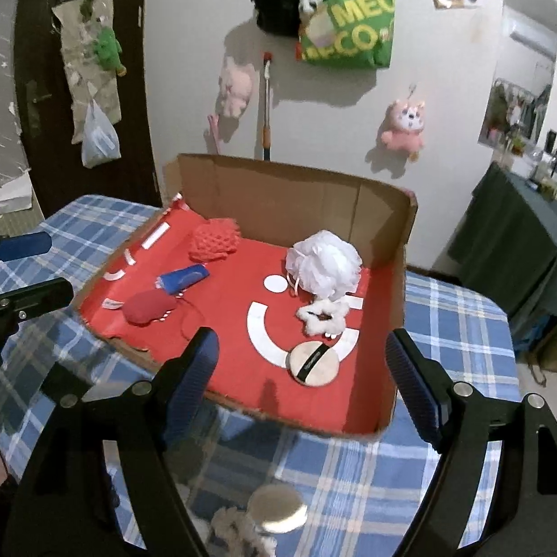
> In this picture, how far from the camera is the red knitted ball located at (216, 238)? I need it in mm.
387
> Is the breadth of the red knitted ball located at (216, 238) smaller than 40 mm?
No
